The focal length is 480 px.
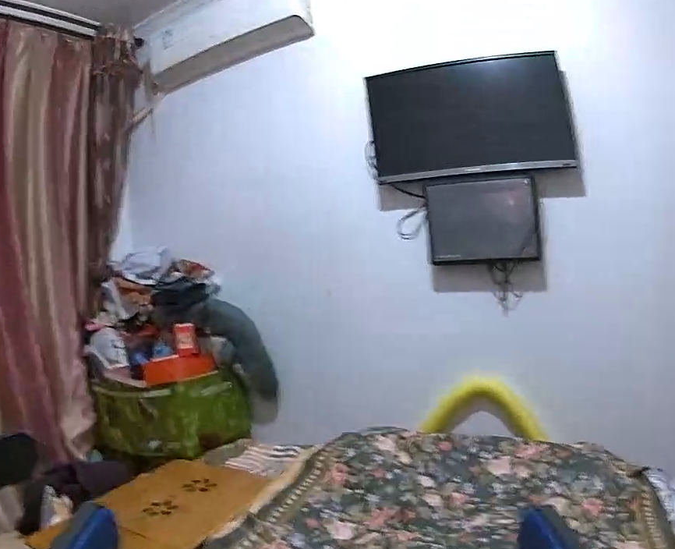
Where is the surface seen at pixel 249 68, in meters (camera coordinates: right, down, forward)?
(-0.388, -0.982, 2.088)

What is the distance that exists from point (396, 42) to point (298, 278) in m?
1.068

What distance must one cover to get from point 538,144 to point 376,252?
732 millimetres

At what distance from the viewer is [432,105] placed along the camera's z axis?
65.83 inches

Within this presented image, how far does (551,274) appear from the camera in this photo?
5.176ft

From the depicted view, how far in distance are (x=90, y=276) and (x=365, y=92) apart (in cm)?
147.8

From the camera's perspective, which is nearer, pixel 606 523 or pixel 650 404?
pixel 606 523

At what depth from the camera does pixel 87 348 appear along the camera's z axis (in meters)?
1.917

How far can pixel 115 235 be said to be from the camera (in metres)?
2.288

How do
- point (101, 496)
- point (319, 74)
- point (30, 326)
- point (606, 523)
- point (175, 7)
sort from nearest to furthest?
point (606, 523), point (101, 496), point (30, 326), point (319, 74), point (175, 7)

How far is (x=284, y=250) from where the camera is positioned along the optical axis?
6.607 ft

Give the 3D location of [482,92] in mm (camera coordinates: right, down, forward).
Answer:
(513, -672, 1593)

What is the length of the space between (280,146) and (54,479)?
5.063 ft

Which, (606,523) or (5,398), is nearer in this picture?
(606,523)

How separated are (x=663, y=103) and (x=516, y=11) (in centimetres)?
63.9

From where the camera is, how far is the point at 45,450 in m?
1.571

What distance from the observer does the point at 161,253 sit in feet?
7.132

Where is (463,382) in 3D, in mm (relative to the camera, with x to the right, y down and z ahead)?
(468, 386, 1706)

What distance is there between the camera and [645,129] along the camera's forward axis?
1.419 meters

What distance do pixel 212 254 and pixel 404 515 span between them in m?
1.659

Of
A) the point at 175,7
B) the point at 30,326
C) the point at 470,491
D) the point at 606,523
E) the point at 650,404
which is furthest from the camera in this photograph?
the point at 175,7

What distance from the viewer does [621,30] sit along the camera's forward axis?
56.20 inches

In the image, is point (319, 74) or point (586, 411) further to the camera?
point (319, 74)
